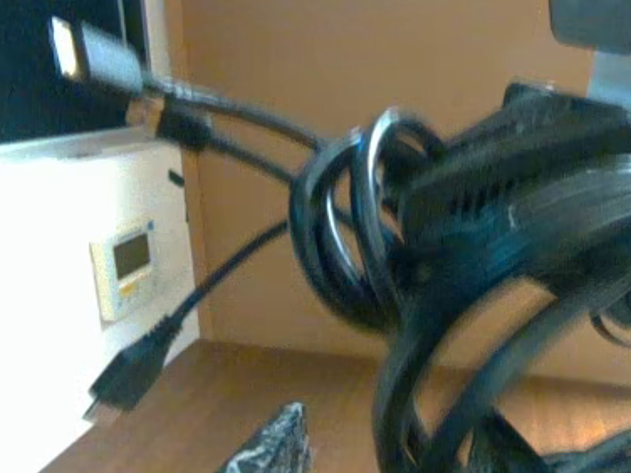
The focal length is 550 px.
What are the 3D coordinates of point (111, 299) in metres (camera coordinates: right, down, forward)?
(-0.286, 0.090, 0.828)

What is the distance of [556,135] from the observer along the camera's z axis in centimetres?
16.3

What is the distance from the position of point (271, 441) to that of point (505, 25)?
2.545 ft

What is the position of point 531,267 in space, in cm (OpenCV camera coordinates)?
(3.8, 0.5, 9.2)

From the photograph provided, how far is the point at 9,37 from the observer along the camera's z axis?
720 mm

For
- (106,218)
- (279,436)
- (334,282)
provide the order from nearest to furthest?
(279,436), (334,282), (106,218)

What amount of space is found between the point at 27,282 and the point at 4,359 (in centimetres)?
9.1

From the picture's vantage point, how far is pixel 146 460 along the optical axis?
74.3 centimetres

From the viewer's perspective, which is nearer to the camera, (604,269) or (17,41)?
(604,269)

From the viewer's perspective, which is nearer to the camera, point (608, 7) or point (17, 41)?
point (608, 7)

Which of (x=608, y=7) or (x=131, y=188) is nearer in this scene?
(x=608, y=7)

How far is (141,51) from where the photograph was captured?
95.1 cm

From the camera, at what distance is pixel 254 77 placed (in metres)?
0.902

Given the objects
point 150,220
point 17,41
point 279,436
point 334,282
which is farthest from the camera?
point 150,220

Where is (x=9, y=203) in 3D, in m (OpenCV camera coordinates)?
(-0.345, -0.037, 0.679)

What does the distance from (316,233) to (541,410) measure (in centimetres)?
77.2

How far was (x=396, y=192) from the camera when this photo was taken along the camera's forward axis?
0.546 ft

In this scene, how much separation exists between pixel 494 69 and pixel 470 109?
0.215 feet

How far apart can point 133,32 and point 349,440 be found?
71.9 cm

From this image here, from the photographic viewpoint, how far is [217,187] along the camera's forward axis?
38.86 inches

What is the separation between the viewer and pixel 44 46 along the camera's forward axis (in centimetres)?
76.8

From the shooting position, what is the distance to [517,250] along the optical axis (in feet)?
0.301

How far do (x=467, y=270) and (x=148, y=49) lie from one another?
38.13 inches
